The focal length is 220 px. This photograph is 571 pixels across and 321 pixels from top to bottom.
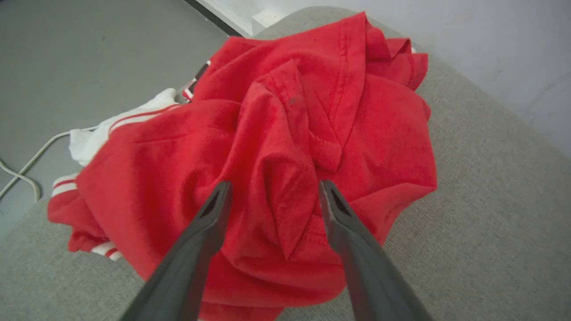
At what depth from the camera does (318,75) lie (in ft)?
0.543

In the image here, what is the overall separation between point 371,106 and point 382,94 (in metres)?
0.013

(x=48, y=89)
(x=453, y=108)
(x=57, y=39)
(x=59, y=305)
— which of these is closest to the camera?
(x=59, y=305)

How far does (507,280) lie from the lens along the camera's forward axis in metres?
0.147

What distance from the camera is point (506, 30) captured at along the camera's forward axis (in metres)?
0.246

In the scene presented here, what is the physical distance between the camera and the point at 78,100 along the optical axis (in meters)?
0.656

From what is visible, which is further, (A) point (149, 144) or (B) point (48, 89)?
(B) point (48, 89)

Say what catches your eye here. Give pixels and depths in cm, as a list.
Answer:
- crumpled garment (169, 152): 12.5 cm
- jersey (357, 112): 16.0 cm
- bench (490, 200): 17.5 cm

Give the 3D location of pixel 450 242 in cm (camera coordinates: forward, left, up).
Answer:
(15.6, -12.2, -6.4)

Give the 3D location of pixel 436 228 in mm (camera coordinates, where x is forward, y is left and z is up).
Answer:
(160, -114, -54)

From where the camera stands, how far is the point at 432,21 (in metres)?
0.301

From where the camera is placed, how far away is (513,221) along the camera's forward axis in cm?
16.9

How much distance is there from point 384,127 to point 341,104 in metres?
0.034

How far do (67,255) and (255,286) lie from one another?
153mm

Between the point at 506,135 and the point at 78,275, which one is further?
the point at 506,135

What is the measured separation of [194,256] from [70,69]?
99.6 cm

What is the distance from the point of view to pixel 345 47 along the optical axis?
0.167 metres

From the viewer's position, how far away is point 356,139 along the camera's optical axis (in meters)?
0.153
